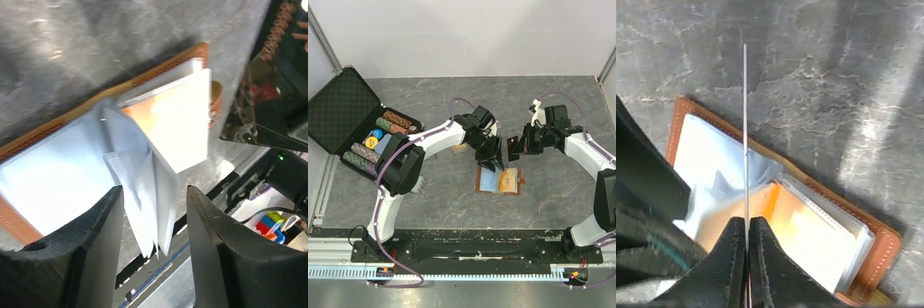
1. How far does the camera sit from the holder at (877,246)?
220 mm
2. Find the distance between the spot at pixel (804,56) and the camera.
224 mm
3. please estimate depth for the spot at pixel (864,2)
202 mm
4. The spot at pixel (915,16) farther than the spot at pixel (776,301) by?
114 mm
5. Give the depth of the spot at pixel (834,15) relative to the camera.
210 mm
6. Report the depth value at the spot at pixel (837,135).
225 mm
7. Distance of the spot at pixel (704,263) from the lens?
98 mm
